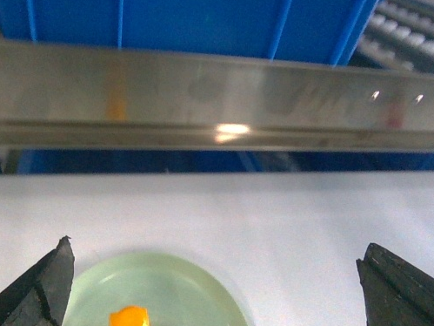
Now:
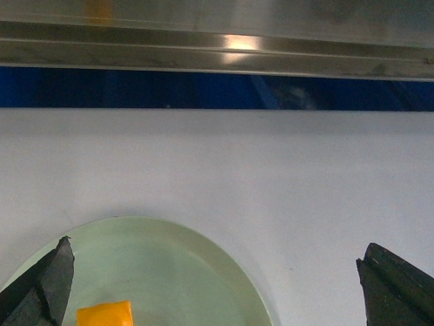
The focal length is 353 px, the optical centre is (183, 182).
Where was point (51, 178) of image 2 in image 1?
[84, 225]
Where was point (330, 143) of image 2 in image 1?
[297, 197]
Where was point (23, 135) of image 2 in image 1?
[62, 194]
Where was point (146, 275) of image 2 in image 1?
[155, 296]
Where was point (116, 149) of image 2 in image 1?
[131, 204]
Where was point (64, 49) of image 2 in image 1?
[99, 135]
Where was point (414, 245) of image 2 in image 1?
hidden
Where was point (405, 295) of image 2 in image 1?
on the gripper
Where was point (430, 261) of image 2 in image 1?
hidden
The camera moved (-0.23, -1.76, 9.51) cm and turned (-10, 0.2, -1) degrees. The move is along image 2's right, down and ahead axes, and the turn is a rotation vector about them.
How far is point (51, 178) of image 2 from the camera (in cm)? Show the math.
Match in image 1: (84, 225)
Lens distortion: small
Without the rotation = (84, 225) rotated by (10, -0.2, 1) degrees = (83, 161)
Parallax in x = 83 - 51 = 32 px
Pixels from centre = 83 - 183 = -100 px
Depth = (focal length * move right - pixels from centre * move ahead) / parallax = (353 * (-0.23) - (-100) * 9.51) / 32 = (-81.19 - (-951)) / 32 = 869.81 / 32 = 27.2 cm
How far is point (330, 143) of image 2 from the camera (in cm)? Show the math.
Match in image 1: (297, 197)
Lens distortion: small
Without the rotation = (297, 197) rotated by (10, -0.2, 1) degrees = (297, 137)
Parallax in x = 297 - 330 = -33 px
Pixels from centre = 297 - 183 = 114 px
Depth = (focal length * move right - pixels from centre * move ahead) / parallax = (353 * (-0.23) - 114 * 9.51) / (-33) = (-81.19 - 1084.14) / (-33) = -1165.33 / (-33) = 35.3 cm
